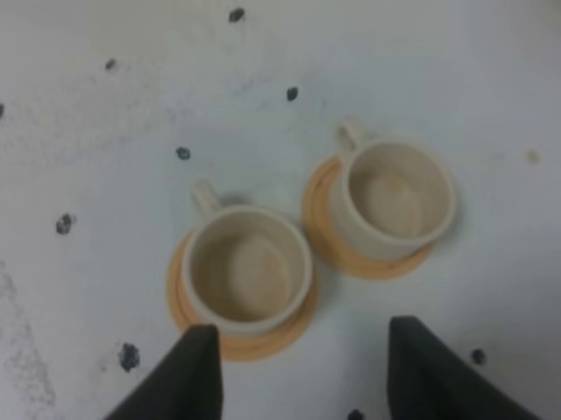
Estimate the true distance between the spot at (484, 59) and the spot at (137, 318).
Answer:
About 25.5 centimeters, straight-line.
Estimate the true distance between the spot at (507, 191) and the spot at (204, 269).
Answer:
About 17.6 centimeters, straight-line.
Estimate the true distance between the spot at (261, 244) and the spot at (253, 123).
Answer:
About 7.1 centimeters, straight-line.
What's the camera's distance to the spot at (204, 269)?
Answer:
Around 25.0 centimeters.
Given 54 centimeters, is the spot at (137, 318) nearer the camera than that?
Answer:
Yes.
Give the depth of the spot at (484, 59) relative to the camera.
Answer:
Somewhere near 33.4 centimeters.
